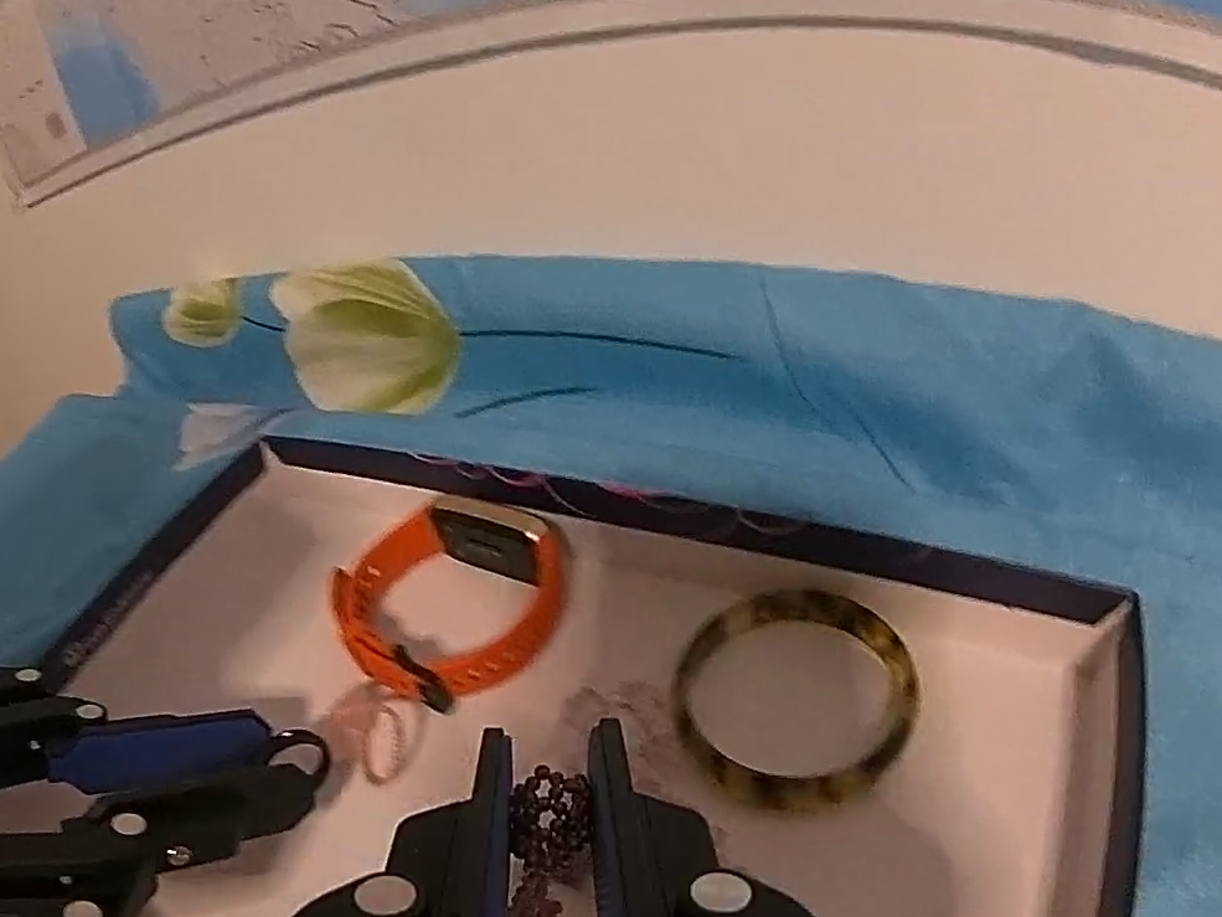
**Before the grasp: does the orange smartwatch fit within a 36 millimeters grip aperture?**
No.

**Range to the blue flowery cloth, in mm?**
250 millimeters.

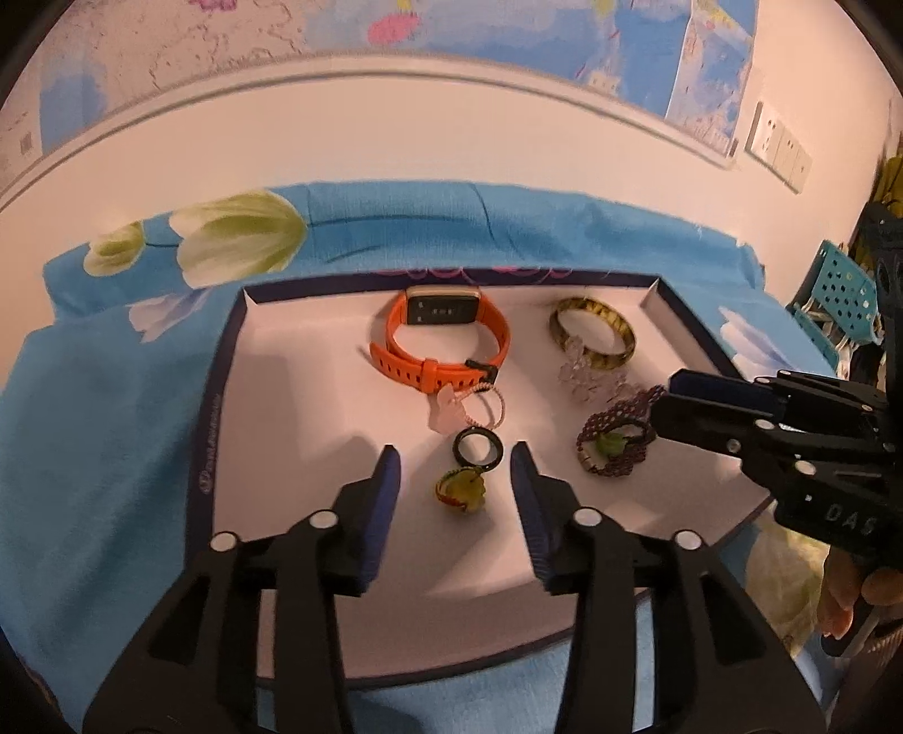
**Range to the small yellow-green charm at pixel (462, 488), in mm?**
128 millimeters.

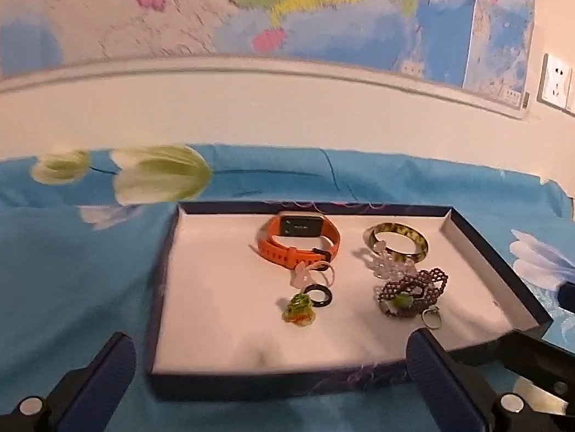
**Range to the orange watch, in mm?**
311 millimeters.

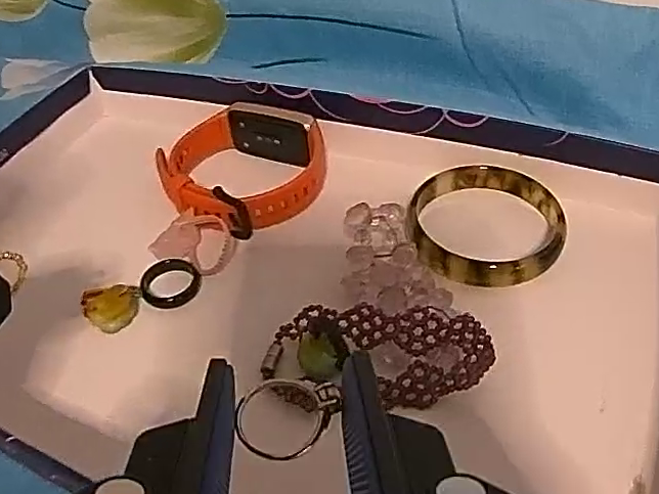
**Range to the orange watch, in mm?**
271 millimeters.

